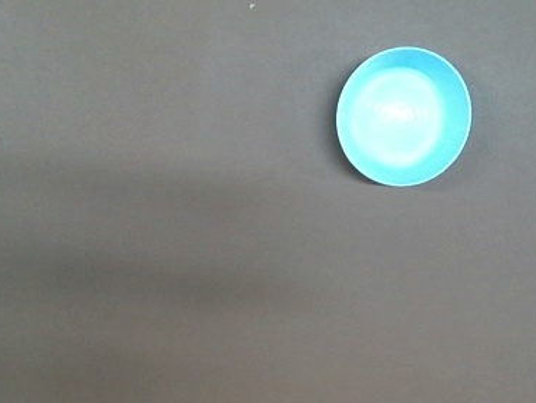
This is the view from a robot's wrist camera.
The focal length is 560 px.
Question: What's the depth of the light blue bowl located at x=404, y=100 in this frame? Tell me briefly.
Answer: Around 0.522 meters.

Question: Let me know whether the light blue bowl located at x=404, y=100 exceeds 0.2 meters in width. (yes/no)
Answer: No

